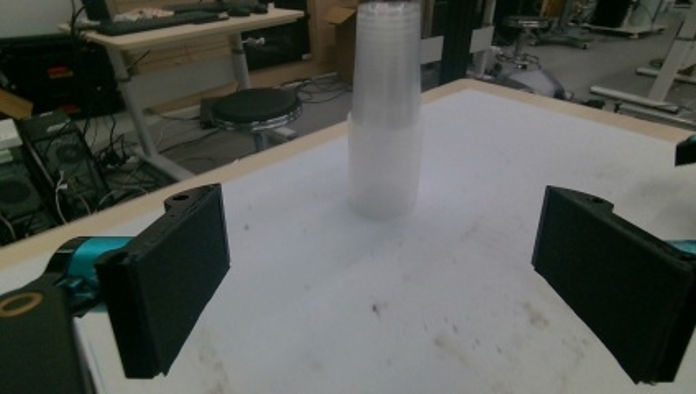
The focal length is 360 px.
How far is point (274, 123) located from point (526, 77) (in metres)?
1.49

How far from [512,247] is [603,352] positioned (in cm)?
10.4

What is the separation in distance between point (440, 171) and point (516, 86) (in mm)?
1803

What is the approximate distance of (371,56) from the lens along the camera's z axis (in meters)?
0.28

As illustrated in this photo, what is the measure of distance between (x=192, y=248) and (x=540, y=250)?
9.2 centimetres

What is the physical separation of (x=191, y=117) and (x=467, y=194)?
227.6 centimetres

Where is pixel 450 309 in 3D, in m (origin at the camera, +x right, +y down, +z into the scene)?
(0.076, 0.084, 0.265)

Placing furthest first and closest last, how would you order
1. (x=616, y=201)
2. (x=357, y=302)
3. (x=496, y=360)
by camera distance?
1. (x=616, y=201)
2. (x=357, y=302)
3. (x=496, y=360)

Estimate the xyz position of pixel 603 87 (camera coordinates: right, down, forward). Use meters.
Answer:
(1.784, -0.765, 2.472)

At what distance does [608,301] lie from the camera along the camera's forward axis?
7.7 cm

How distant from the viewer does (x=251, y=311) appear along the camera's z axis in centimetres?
26.8

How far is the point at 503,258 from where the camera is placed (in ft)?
1.01

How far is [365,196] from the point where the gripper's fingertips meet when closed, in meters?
0.23

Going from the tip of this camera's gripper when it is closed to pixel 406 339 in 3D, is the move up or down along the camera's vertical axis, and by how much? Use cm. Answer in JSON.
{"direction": "down", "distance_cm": 9.1}

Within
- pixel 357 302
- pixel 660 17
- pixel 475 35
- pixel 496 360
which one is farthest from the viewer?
pixel 660 17

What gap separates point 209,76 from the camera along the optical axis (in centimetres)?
178.8

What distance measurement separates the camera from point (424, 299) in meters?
0.27

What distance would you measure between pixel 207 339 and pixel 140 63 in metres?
1.87

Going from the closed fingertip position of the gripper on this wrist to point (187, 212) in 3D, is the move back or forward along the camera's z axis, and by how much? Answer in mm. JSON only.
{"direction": "back", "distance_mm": 32}

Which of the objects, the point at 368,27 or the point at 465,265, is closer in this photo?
the point at 368,27

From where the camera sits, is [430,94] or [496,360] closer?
[496,360]

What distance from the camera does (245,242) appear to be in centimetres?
33.2

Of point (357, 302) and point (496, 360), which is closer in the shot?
point (496, 360)

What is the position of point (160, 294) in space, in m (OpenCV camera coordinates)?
(-0.036, 0.019, 0.068)

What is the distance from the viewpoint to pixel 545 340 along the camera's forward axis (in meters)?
0.24

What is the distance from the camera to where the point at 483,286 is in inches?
11.14

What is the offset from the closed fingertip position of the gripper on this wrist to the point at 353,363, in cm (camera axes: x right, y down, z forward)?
(-0.6, 10.2, 11.9)
